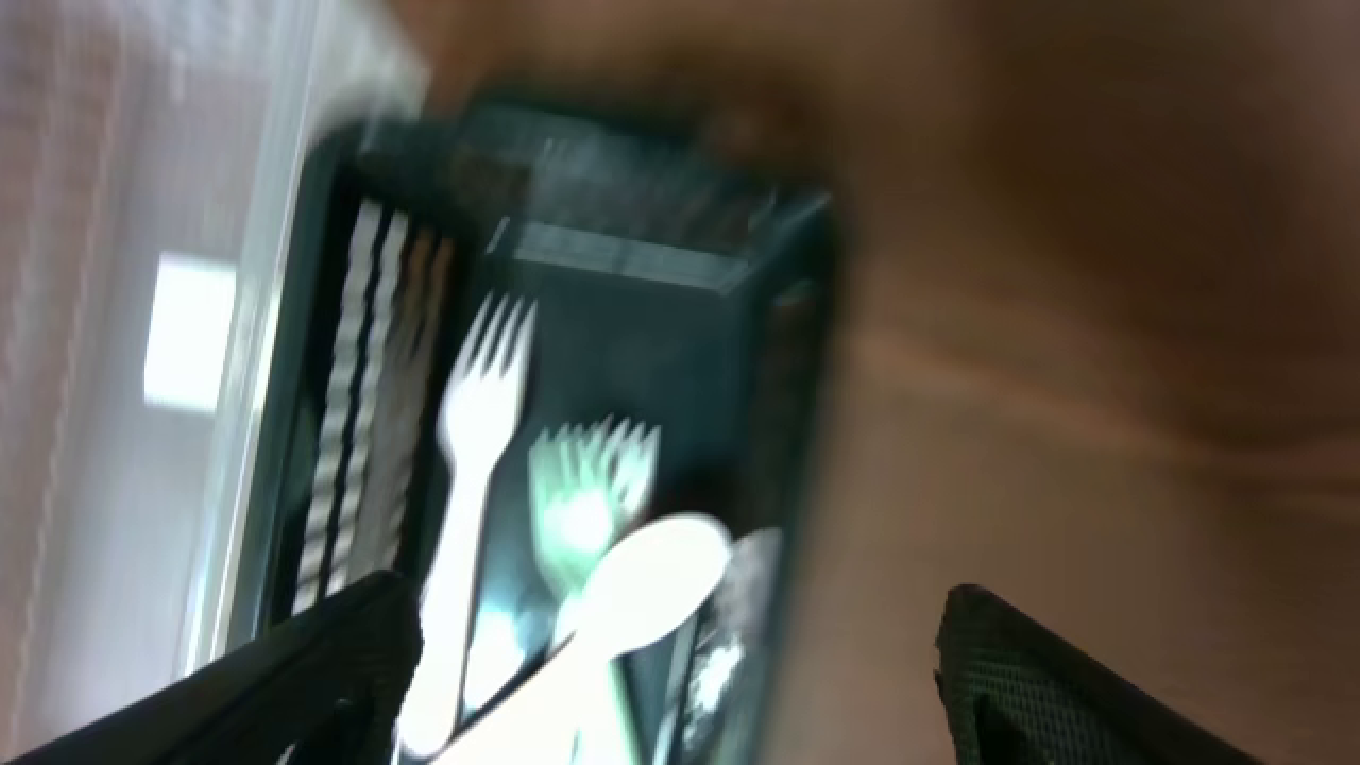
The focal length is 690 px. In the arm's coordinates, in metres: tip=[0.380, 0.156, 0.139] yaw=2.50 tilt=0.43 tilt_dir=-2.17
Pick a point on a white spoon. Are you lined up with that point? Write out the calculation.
White spoon: at (659, 574)
Where the gripper would land: (683, 479)
Offset right in the image ≈ -0.007 m
Offset up in the image ≈ -0.027 m
Image right, in the arm's axes = (cos(yaw), sin(yaw)) = (cos(2.50), sin(2.50)) = (-0.801, 0.598)
Image up, in the arm's axes = (-sin(yaw), cos(yaw)) = (-0.598, -0.801)
Move = offset right * image right + offset up * image up = -0.007 * (-0.801, 0.598) + (-0.027) * (-0.598, -0.801) = (0.022, 0.017) m
Goal = tip + move = (0.380, 0.156) + (0.022, 0.017) = (0.402, 0.173) m
Length of the move = sqrt(0.022^2 + 0.017^2) = 0.028 m
Lined up (within 0.02 m)? 0.028 >= 0.02, so no
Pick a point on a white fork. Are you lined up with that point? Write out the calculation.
White fork: at (483, 392)
Where the gripper would land: (683, 479)
Offset right in the image ≈ -0.068 m
Offset up in the image ≈ 0.031 m
Image right, in the arm's axes = (cos(yaw), sin(yaw)) = (cos(2.50), sin(2.50)) = (-0.801, 0.598)
Image up, in the arm's axes = (-sin(yaw), cos(yaw)) = (-0.598, -0.801)
Move = offset right * image right + offset up * image up = -0.068 * (-0.801, 0.598) + 0.031 * (-0.598, -0.801) = (0.036, -0.065) m
Goal = tip + move = (0.380, 0.156) + (0.036, -0.065) = (0.416, 0.091) m
Length of the move = sqrt(0.036^2 + (-0.065)^2) = 0.074 m
Lined up (within 0.02 m)? 0.074 >= 0.02, so no
